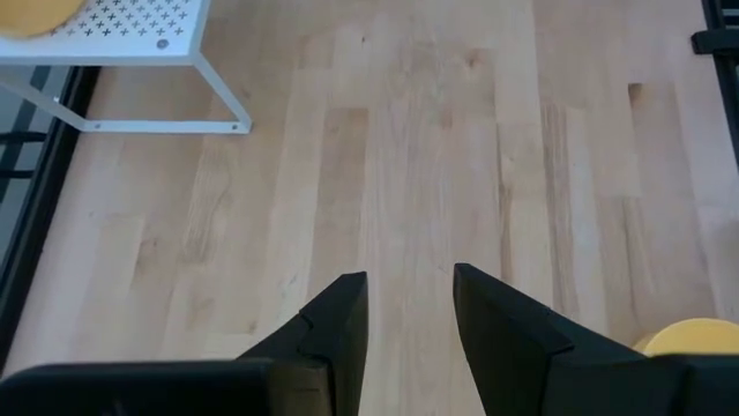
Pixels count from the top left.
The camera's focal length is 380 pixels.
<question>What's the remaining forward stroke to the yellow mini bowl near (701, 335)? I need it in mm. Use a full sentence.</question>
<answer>Only counting the approach direction, the yellow mini bowl near (701, 335) is forward of the fingertip plane by 144 mm.</answer>
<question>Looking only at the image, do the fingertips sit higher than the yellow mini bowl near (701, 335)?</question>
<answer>Yes.</answer>
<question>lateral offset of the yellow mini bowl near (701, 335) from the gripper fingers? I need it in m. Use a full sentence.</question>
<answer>Compared with the fingertips, the yellow mini bowl near (701, 335) sits off to the side by 0.247 m to the right.</answer>
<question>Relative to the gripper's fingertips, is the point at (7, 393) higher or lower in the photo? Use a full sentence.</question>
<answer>In the photo, the point at (7, 393) appears lower than the gripper's fingertips.</answer>
